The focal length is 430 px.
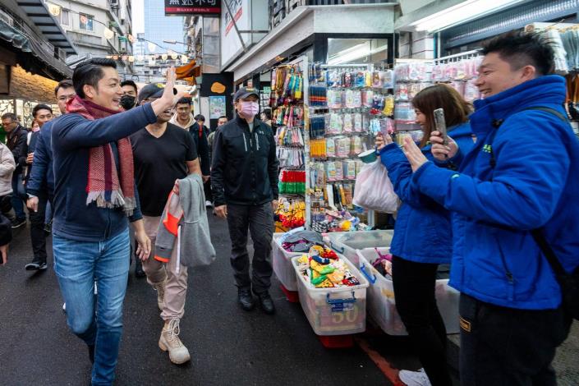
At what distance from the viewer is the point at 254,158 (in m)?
4.34

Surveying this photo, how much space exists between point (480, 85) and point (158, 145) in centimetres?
265

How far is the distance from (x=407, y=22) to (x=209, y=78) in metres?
13.5

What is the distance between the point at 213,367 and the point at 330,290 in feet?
3.57

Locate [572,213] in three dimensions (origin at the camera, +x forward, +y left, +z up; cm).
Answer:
(156, -103, -7)

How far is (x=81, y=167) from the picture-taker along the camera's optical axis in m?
2.52

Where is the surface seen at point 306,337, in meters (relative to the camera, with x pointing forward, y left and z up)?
(3.80, -0.15, -1.28)

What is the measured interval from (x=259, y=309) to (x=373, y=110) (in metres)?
3.39

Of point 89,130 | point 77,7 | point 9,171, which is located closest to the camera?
point 89,130

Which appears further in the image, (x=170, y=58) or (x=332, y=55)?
(x=170, y=58)

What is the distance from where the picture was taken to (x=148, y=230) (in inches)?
151

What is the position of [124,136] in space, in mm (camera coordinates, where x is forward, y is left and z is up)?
(2256, 868, 296)

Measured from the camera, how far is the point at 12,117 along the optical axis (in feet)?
25.6

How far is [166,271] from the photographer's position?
12.2 feet

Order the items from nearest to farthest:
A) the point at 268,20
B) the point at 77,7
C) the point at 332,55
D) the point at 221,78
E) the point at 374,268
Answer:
the point at 374,268 < the point at 332,55 < the point at 268,20 < the point at 221,78 < the point at 77,7

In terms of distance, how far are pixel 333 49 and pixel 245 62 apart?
7500mm

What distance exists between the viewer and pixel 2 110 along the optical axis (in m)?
11.7

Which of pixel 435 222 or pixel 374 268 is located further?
pixel 374 268

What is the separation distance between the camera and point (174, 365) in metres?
3.34

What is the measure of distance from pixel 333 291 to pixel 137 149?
2009mm

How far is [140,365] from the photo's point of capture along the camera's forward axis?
335 centimetres

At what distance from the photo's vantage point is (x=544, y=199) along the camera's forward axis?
1467 mm

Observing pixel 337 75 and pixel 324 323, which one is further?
pixel 337 75
